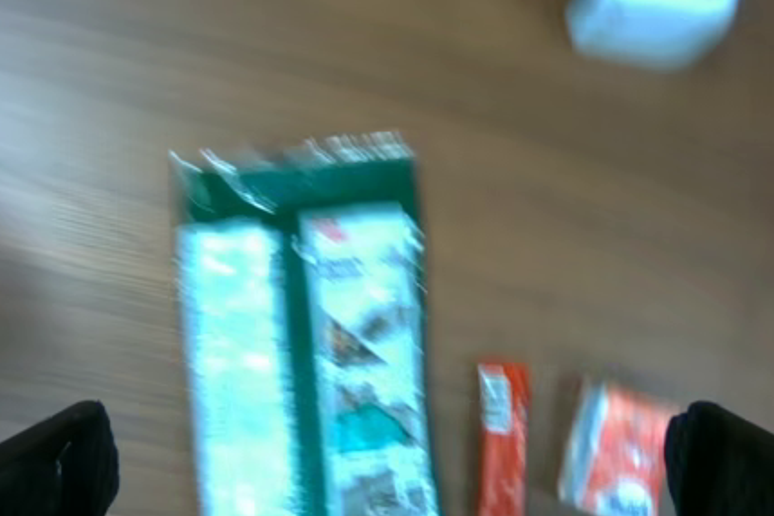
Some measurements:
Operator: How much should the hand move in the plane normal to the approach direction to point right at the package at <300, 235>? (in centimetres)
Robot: 5.9 left, 8.6 down
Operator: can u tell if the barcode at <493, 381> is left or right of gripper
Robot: right
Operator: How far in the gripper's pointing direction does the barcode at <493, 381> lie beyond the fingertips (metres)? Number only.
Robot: 0.212
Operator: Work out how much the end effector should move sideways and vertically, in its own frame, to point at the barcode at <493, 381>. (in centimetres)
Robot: 5.8 right, 17.2 down
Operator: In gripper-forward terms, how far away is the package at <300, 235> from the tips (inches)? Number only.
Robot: 9.5
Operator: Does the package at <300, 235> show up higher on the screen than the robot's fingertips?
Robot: yes
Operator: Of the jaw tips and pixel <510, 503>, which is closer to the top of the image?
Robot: the jaw tips
